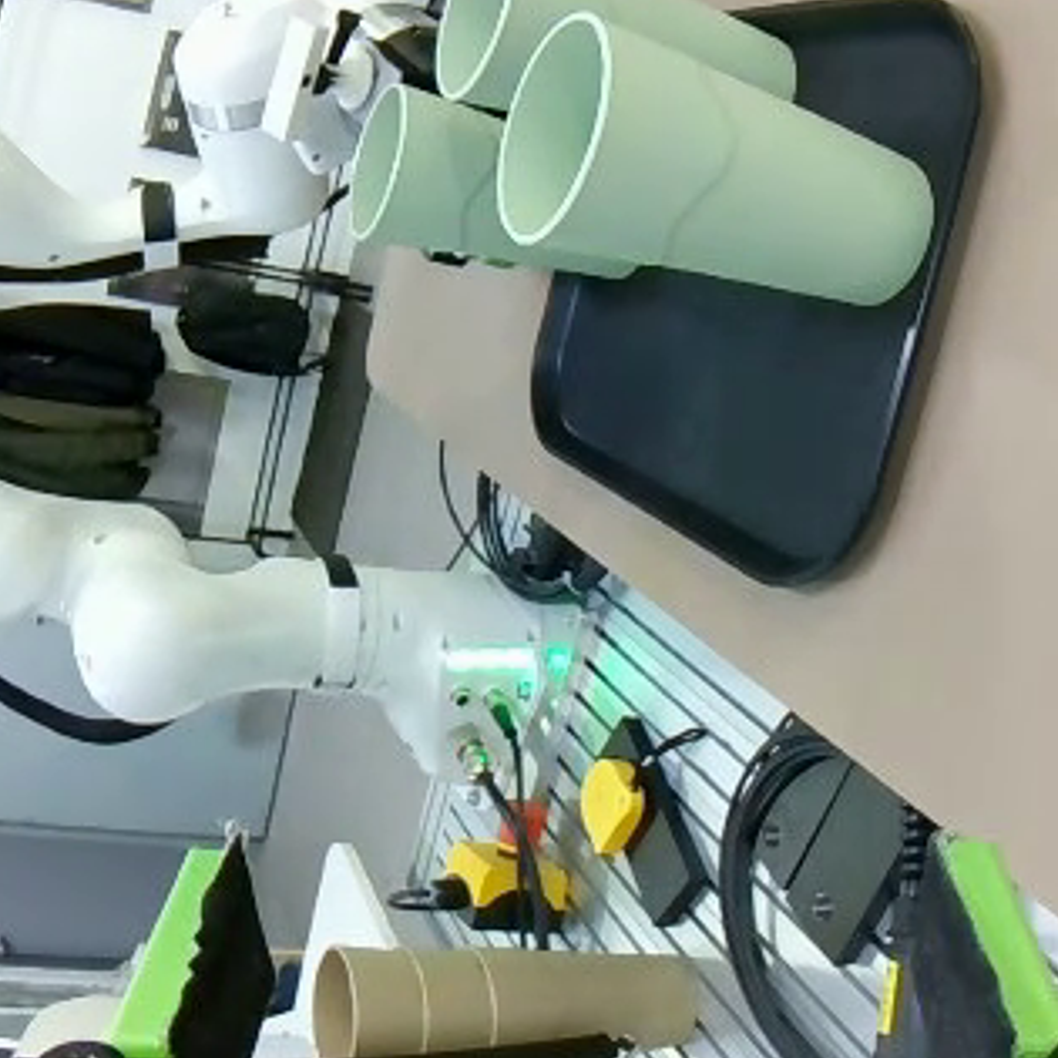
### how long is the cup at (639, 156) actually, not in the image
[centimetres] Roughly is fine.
17 cm

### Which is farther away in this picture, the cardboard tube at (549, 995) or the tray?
The cardboard tube

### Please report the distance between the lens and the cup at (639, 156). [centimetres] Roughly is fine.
40 cm

